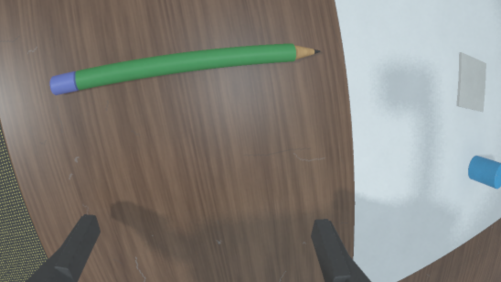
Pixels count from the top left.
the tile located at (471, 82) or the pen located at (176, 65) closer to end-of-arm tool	The pen
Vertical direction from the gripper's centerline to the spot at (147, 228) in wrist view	Down
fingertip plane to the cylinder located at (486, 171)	55mm
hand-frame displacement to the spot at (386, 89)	118mm right, 56mm up and 69mm forward
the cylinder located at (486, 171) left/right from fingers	241mm right
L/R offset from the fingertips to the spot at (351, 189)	96mm right
